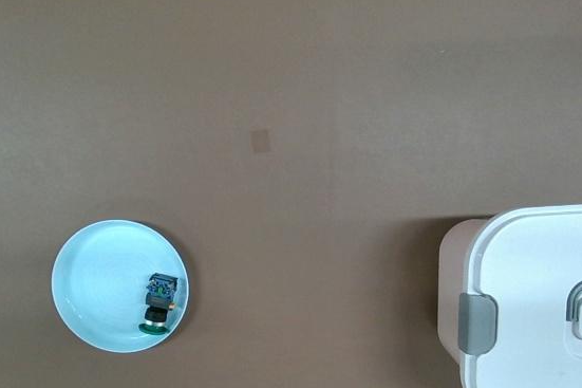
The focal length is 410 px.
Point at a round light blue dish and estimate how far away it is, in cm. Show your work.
Position in the image: (102, 268)
Endpoints: (52, 286), (188, 286)
Span in the image = 188 − 52 = 136 px
True span ≈ 18.5 cm
Depth = focal length × true span ÷ span in the image = 410 × 18.5 ÷ 136 = 55.8 cm
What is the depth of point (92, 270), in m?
0.56
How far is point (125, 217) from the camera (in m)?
0.56
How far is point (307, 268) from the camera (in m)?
0.57
